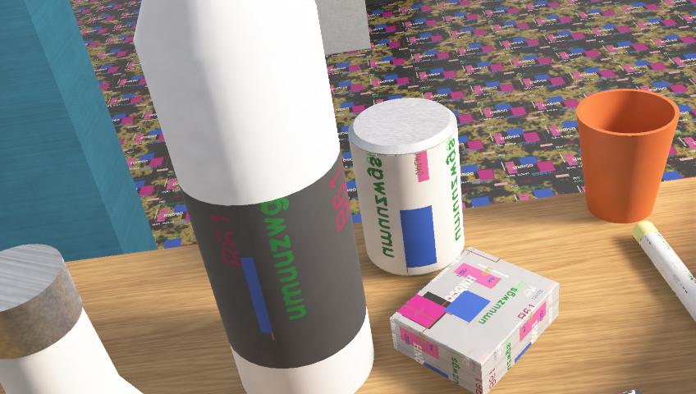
What's the range from the camera to the can located at <409, 185>?
A. 48.8cm
B. 33.6cm
C. 71.0cm
D. 23.1cm
A
What's the range from the camera to the cup located at <625, 157>?
A. 27.9cm
B. 51.4cm
B
What's the range from the camera to point <473, 391>?
A. 44.2cm
B. 4.7cm
C. 20.9cm
D. 9.9cm
A
What's the range from the camera to the box located at <475, 319>?
A. 45.3cm
B. 22.0cm
A
What's the range from the camera to point <359, 125>?
A. 89.5cm
B. 50.5cm
B
What's the range from the camera to point <549, 250>?
A. 203.3cm
B. 394.3cm
C. 54.0cm
D. 104.8cm
C
From the camera's point of view, is point <80, 177> more than 52cm away?
A. Yes
B. No
A
Seen from the camera, which is farther off, point <491, 26> or point <461, 240>?
A. point <491, 26>
B. point <461, 240>
A
